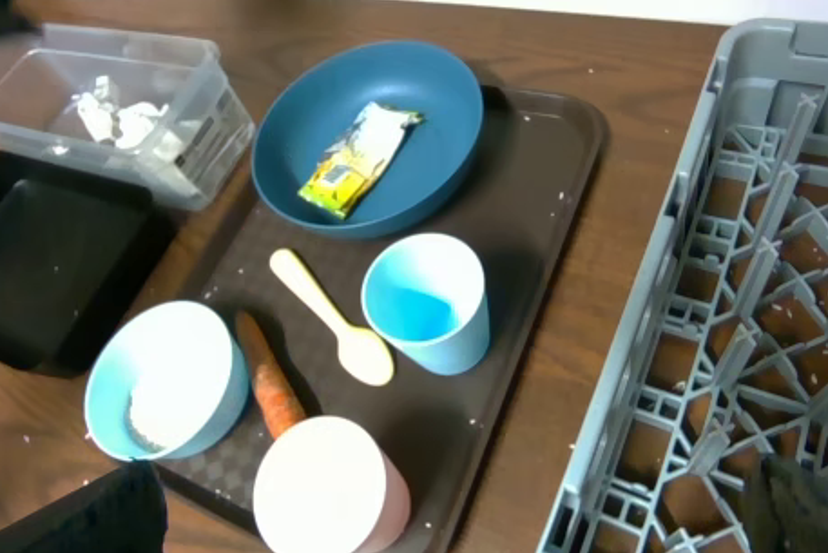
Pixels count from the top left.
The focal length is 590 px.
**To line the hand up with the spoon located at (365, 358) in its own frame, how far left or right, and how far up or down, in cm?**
5.9cm to the left / 15.2cm down.

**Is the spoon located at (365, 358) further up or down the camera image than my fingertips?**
Up.

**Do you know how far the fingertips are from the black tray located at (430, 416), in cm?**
31.5cm.

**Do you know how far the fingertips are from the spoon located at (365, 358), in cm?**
34.4cm.

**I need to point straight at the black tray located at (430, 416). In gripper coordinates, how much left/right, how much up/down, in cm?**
1.0cm to the left / 17.5cm down.

